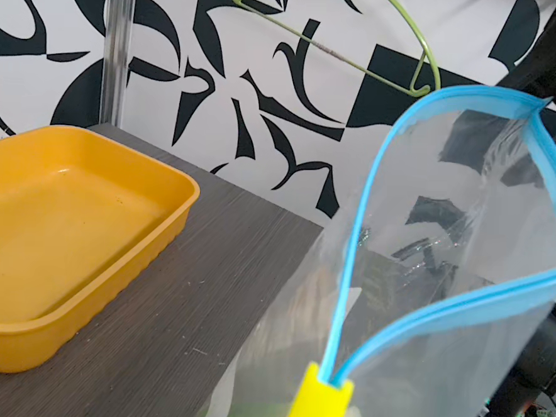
* **the spot at pixel 177,359 z distance from camera (centimeters):** 42.0
* **depth reading for the spot at pixel 37,265 (centimeters):** 45.7
* **deeper of the spot at pixel 302,102 and the spot at pixel 194,251:** spot at pixel 302,102
* **camera range to the spot at pixel 402,83 (centimeters):** 71.5
* **Euclidean distance the spot at pixel 37,265 to the spot at pixel 402,83 (centimeters):** 59.3
